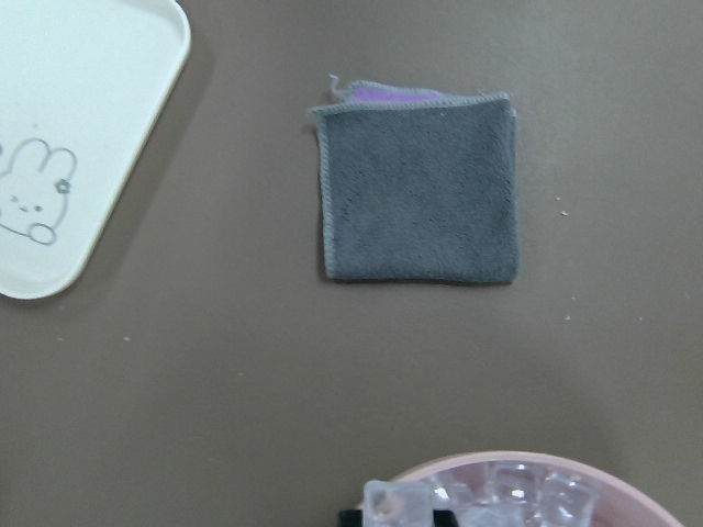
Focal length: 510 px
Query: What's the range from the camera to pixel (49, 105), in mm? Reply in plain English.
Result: From where the picture was taken, pixel (49, 105) is about 343 mm away.
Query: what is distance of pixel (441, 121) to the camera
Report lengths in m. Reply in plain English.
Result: Along the camera's viewing axis, pixel (441, 121) is 0.334 m out.
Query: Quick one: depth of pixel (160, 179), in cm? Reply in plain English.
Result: The depth of pixel (160, 179) is 33.6 cm.
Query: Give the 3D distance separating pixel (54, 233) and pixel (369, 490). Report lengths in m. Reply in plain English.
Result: The actual distance between pixel (54, 233) and pixel (369, 490) is close to 0.273 m.
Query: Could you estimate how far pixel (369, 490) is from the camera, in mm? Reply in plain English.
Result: Pixel (369, 490) is at a depth of 162 mm.
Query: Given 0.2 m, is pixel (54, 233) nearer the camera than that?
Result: No
